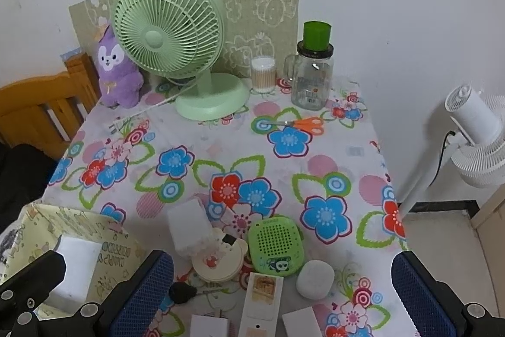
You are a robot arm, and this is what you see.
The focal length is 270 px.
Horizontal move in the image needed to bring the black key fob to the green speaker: right.
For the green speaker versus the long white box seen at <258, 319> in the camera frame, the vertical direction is up.
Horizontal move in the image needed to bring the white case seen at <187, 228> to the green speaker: right.
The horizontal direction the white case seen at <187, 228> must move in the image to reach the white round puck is right.
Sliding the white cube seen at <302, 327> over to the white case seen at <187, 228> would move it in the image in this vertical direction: up.
